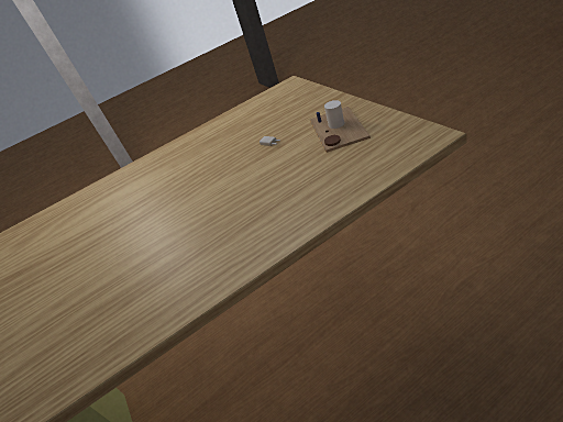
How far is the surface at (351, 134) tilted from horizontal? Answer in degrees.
1
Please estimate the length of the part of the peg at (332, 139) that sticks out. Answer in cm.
0.7
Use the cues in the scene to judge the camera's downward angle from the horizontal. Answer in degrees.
39
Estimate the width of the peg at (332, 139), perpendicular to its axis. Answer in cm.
4.3
